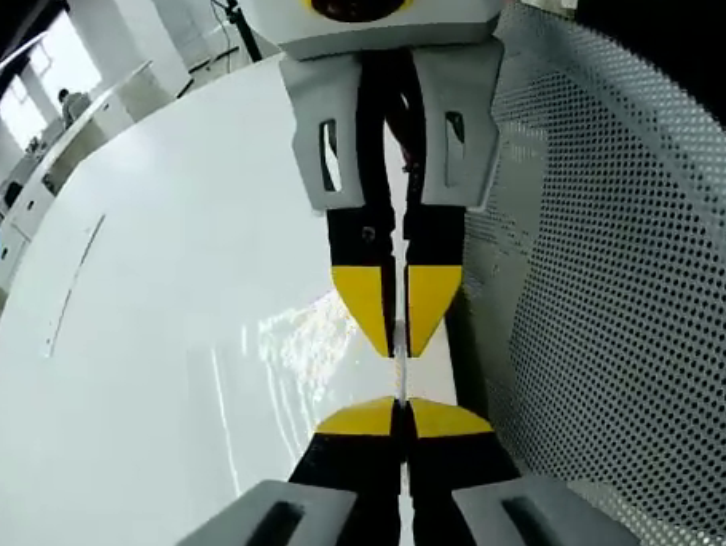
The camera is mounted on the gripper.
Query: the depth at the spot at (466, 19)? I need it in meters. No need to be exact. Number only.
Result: 0.07
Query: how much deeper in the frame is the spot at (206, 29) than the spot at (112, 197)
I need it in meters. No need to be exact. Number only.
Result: 3.09
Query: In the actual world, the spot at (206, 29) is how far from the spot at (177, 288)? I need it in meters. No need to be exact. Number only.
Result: 5.31
